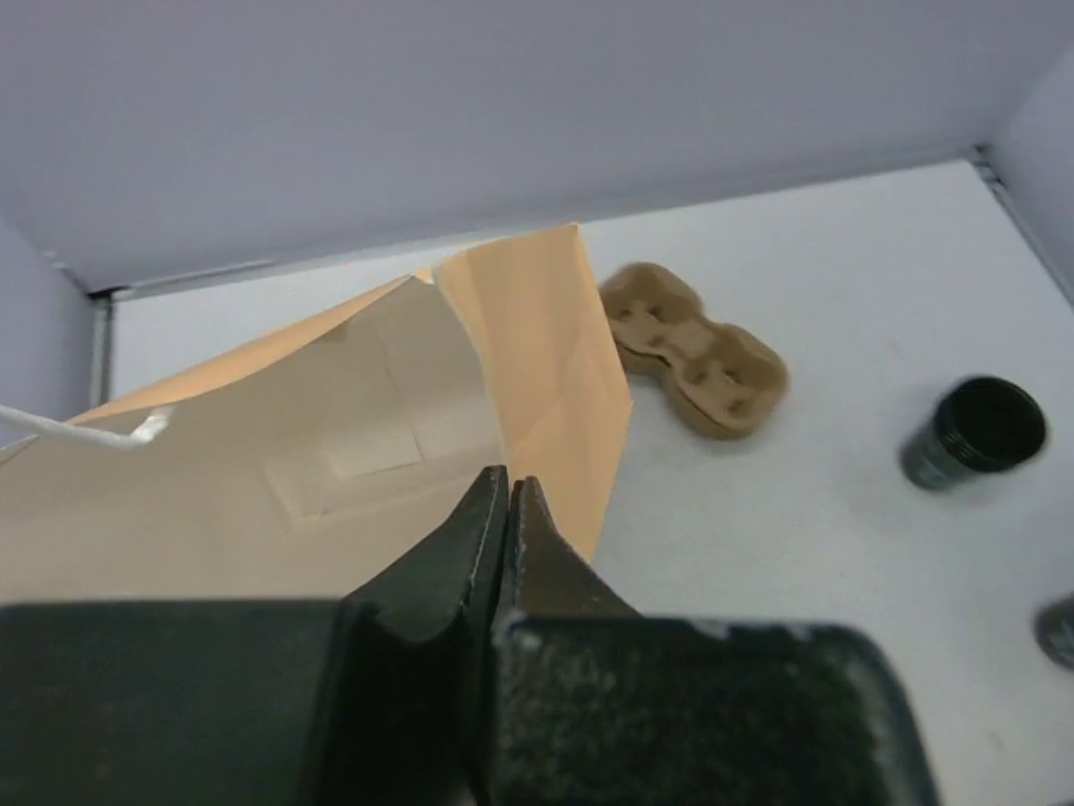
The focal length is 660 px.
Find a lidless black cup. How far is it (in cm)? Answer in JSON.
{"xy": [985, 429], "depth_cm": 62.4}
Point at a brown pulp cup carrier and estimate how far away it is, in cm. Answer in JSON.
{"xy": [725, 382], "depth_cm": 69.4}
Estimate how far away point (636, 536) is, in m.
0.65
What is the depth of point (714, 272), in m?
0.79
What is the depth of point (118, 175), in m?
0.65
